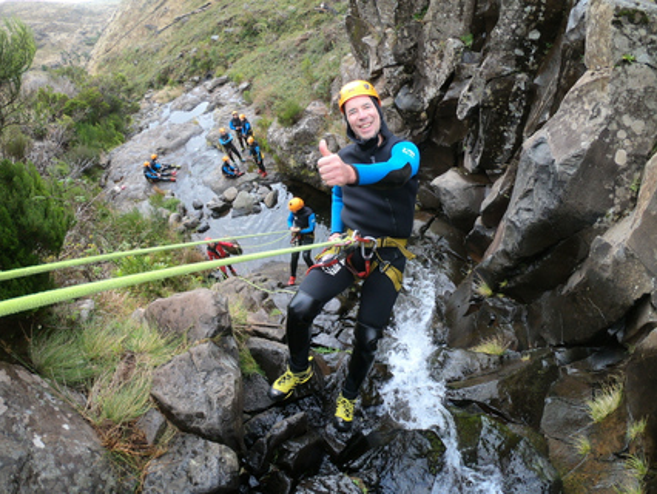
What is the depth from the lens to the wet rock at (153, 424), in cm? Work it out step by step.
Edges: (143, 436), (165, 416)
True span across the line of sight ~ 23.4 cm
Apparent span = sqrt((165 - 143)**2 + (436 - 416)**2) = 30 px
Focal length ~ 380 px
Depth = focal length * true span / apparent span = 380 * 23.4 / 30 = 296.4 cm
